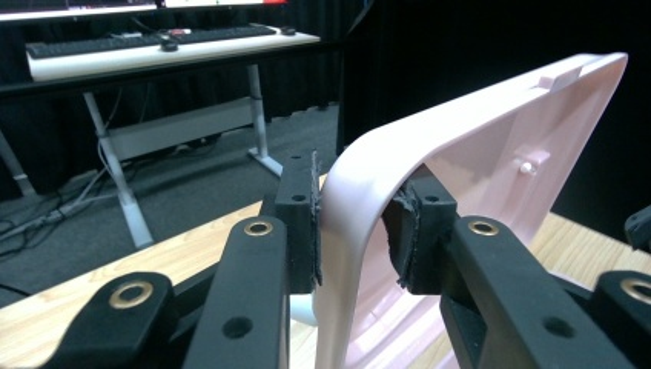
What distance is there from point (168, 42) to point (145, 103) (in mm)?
675

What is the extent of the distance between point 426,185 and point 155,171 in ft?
6.732

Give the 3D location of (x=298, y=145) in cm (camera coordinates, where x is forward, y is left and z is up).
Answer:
(210.2, 17.0, 24.9)

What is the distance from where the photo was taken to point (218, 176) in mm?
1843

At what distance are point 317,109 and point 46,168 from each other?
67.43 inches

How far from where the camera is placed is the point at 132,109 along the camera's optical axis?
169.0 centimetres

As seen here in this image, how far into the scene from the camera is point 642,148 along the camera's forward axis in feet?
2.557

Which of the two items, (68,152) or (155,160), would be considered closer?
(68,152)

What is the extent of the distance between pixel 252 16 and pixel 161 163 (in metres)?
1.003

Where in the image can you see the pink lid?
(478, 146)

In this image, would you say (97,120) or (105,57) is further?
(97,120)

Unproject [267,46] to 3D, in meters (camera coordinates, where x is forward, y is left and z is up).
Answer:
(1.190, 0.207, 0.493)

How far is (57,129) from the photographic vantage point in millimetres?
1608

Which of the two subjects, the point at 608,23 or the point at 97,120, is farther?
the point at 97,120

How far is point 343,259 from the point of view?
0.315 feet

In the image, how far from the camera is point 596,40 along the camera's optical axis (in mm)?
798

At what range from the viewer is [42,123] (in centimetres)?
156.2

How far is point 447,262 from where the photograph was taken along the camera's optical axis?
7.9cm
